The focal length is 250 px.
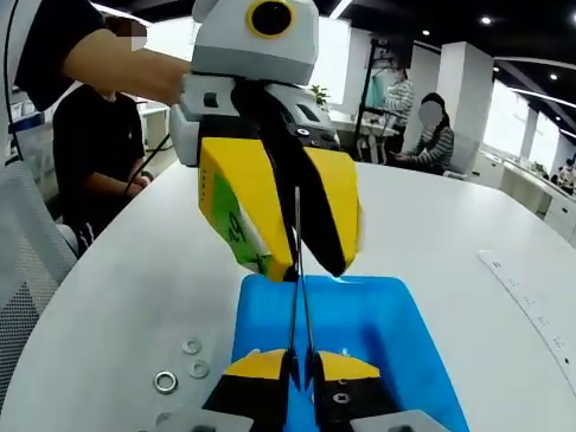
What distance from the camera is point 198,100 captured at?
0.339 ft

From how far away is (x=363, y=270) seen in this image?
26.6 cm

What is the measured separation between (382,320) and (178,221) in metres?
0.288

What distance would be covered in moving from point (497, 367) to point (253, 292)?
0.236m

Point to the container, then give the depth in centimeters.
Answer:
(397, 342), 14.6 centimeters

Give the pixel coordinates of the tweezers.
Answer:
(299, 255)

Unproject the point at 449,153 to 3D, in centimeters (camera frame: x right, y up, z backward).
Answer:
(130.2, 54.8, -168.9)

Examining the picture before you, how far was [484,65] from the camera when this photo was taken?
261.5 cm

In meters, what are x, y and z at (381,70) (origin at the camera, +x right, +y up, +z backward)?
(0.674, 1.125, -1.568)

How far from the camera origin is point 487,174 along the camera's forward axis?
233.1cm

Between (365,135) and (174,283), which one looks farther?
(365,135)

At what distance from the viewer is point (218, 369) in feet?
0.491

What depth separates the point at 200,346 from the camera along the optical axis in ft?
0.545

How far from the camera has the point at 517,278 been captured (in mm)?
256

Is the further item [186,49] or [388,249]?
[186,49]

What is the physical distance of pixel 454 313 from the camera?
20.7 cm

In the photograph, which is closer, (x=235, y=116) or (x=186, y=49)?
(x=235, y=116)

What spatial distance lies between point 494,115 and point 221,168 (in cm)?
557.1

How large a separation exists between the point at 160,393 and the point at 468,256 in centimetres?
41.6
